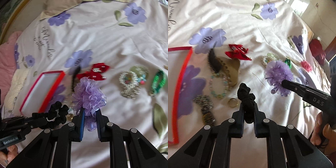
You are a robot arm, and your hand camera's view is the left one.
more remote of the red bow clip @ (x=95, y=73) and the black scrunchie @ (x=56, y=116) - the red bow clip
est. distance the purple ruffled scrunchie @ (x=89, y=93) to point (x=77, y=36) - 18 in
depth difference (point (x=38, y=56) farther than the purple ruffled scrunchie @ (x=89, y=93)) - 18 in
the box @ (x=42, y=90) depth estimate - 16 in
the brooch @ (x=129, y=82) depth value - 8 in
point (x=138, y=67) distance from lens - 9 in
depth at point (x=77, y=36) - 17 in
